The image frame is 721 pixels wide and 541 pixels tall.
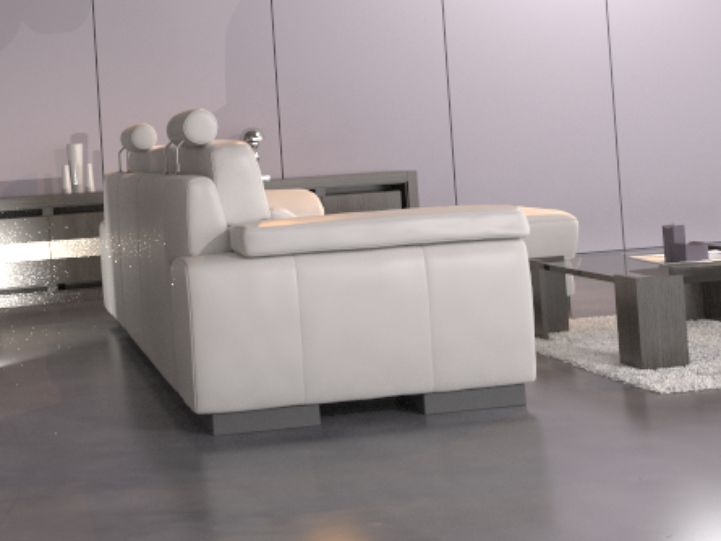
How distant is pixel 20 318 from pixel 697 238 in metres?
4.09

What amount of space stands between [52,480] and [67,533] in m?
0.49

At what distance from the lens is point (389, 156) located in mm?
8168

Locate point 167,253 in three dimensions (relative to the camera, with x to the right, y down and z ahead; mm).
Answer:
(-536, -46, 3980)

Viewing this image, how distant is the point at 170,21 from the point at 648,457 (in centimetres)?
513

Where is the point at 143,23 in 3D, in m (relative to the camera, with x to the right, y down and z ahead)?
(-1.19, -1.35, 7.75)

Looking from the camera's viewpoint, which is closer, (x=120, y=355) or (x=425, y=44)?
(x=120, y=355)

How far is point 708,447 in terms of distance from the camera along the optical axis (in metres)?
3.35

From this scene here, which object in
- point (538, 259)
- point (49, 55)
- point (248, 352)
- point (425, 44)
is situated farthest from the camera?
point (425, 44)

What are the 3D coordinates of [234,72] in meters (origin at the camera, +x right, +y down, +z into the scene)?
(-0.70, -1.10, 7.90)

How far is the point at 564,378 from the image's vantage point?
14.3 feet

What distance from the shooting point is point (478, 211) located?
3873 mm

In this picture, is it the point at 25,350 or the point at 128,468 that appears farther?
the point at 25,350

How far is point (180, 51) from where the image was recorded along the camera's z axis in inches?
308

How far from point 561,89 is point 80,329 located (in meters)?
3.51

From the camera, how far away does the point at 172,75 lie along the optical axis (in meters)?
7.82

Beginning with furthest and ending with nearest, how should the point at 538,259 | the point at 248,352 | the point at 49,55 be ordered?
the point at 49,55, the point at 538,259, the point at 248,352

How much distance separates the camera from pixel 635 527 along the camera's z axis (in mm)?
2733

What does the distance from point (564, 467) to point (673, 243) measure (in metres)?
1.65

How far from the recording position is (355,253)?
380 cm

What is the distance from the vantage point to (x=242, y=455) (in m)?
3.50

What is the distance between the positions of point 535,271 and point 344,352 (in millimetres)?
1447

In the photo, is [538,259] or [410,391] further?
[538,259]
